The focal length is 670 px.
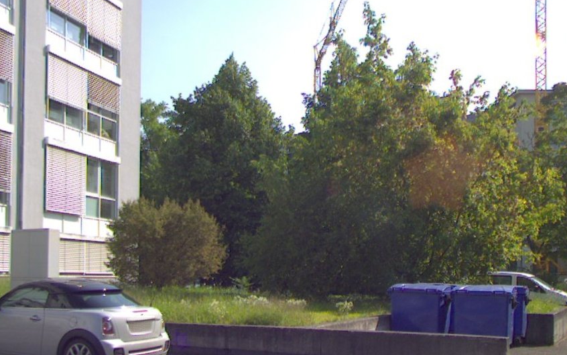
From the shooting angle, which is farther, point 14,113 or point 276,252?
point 14,113

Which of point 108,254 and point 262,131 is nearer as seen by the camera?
point 108,254

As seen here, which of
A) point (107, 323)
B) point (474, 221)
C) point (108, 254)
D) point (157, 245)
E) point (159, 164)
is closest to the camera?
point (107, 323)

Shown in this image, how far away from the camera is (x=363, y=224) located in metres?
18.7

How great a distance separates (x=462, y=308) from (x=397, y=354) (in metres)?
4.57

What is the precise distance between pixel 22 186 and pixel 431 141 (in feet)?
42.2

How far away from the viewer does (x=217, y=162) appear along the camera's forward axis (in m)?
36.3

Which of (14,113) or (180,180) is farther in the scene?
(180,180)

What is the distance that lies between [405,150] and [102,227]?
13.1 metres

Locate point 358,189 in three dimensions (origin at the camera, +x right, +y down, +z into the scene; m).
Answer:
(2.15, 0.34, 19.37)

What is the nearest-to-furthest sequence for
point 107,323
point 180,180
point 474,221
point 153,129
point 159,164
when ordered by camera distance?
point 107,323
point 474,221
point 180,180
point 159,164
point 153,129

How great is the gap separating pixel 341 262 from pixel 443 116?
481cm

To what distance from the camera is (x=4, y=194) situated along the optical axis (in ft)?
68.5

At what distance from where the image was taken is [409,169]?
727 inches

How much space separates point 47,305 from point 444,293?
26.7 ft

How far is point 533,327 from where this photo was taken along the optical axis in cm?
1547

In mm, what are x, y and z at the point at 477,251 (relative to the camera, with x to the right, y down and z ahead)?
(6092, 2265, 21093)

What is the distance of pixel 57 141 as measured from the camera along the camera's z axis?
23.1m

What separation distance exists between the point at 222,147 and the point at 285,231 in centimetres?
1763

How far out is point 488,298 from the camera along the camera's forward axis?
525 inches

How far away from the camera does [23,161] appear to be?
21.4 metres

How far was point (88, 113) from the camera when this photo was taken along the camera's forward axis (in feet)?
96.8

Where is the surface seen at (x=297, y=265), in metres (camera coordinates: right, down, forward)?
(0.39, 2.49, 19.51)
